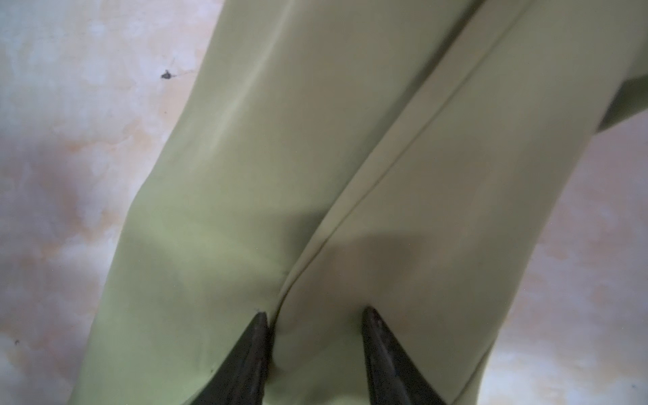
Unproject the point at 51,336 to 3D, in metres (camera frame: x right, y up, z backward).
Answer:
(-0.183, -0.094, -0.157)

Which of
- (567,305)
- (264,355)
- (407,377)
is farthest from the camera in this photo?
(567,305)

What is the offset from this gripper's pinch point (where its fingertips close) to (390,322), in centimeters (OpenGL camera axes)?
(4.0, -1.3, -2.5)

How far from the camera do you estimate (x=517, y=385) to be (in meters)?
0.11

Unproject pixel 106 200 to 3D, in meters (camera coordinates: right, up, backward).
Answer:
(-0.146, -0.005, -0.158)

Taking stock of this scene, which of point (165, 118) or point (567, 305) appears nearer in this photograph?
point (567, 305)

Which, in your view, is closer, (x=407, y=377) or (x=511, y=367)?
(x=407, y=377)

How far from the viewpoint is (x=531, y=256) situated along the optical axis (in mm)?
114

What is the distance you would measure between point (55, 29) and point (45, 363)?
234mm

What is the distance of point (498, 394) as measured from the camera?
112mm

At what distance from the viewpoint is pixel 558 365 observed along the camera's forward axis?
0.356ft

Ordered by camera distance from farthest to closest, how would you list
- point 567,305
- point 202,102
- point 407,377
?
point 202,102 > point 567,305 > point 407,377

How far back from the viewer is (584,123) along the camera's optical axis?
0.365ft

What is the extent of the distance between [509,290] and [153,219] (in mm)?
208

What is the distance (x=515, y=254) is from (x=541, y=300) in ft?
0.07

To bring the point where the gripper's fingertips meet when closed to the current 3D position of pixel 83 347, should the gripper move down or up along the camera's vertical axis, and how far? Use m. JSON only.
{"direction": "down", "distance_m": 0.046}

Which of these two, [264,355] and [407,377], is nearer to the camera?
[407,377]

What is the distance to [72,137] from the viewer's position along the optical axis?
0.17 m

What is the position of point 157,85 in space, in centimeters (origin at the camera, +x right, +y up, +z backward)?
(-11.1, 7.1, -15.9)

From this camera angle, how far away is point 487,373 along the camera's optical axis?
0.11m

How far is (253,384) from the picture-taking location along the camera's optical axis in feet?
0.25

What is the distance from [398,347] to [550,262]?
10.0 cm

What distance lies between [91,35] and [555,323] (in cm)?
34.2

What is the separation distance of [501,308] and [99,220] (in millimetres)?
251

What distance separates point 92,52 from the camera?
0.565 feet

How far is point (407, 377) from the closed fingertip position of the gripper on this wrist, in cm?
4.3

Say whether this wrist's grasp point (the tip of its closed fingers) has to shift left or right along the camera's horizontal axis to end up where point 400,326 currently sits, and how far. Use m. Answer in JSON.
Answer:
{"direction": "right", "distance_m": 0.045}
